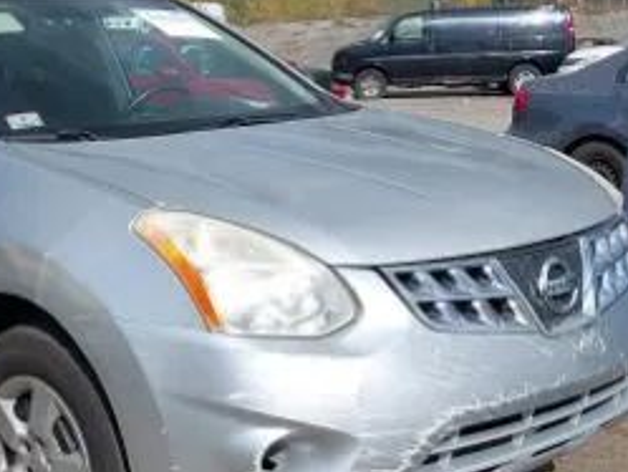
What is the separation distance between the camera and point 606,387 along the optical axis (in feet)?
13.0

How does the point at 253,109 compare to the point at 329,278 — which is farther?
the point at 253,109

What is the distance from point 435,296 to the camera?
352cm

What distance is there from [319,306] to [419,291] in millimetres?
265

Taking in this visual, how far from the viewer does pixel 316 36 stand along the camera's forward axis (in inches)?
1553

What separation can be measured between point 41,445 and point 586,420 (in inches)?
58.8

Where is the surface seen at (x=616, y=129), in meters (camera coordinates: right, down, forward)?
(2.12, -0.74, 10.28)

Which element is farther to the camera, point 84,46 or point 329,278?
point 84,46

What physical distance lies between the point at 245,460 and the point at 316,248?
1.80 ft

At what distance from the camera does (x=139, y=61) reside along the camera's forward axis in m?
4.75

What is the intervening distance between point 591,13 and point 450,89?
13.9m

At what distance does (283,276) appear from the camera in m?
3.43

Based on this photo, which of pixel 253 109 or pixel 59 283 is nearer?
pixel 59 283

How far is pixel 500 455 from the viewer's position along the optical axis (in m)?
3.66

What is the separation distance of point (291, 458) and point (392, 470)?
0.25 metres

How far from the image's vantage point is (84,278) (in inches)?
139

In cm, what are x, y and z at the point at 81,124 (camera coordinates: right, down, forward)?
(-71, -34, 426)

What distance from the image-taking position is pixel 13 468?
12.8ft

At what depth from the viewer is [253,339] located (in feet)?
11.0

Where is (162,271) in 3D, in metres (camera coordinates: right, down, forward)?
(-0.37, 0.09, 3.45)

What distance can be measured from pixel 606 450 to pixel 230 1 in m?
42.1
